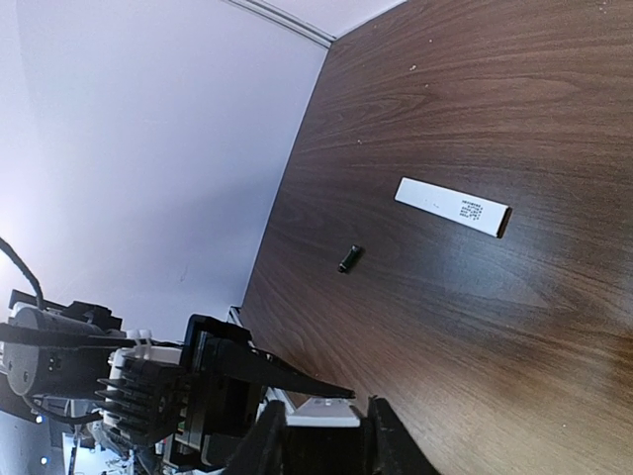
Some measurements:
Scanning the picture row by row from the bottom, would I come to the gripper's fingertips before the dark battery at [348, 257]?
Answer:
yes
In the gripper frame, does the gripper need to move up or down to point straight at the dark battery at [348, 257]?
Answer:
down
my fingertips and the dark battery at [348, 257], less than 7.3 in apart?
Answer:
no
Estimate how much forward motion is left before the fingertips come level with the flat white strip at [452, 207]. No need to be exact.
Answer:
around 23 cm
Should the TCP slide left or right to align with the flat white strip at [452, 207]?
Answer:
right
